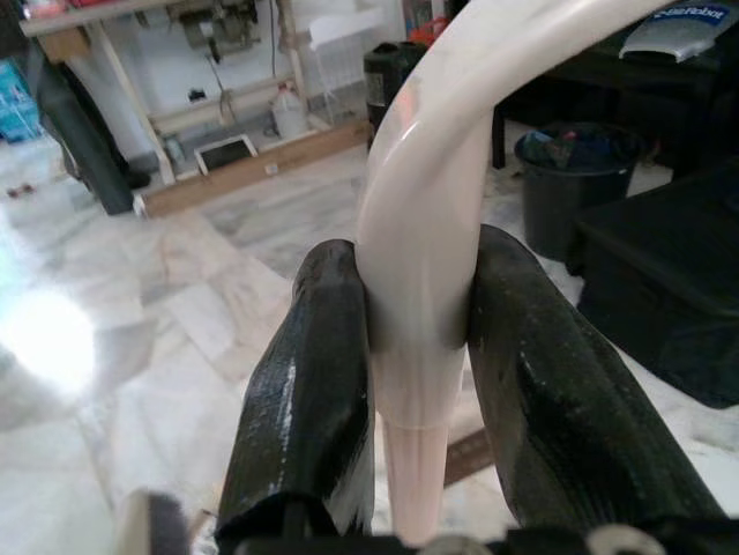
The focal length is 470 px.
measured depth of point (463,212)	3 inches
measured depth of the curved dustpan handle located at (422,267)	3 inches
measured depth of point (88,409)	43 inches
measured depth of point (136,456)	38 inches
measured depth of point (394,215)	3 inches
